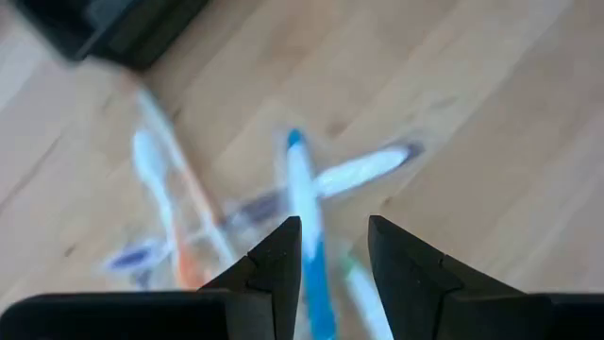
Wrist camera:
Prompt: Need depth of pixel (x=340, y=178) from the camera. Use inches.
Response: around 6.7 in

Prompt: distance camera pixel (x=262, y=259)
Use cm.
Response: around 7.3 cm

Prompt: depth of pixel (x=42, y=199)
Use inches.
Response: around 7.7 in

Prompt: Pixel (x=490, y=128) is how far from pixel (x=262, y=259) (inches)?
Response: around 5.9 in

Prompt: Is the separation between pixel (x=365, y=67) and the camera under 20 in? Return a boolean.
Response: true

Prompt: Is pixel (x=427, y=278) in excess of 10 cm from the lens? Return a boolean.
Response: false

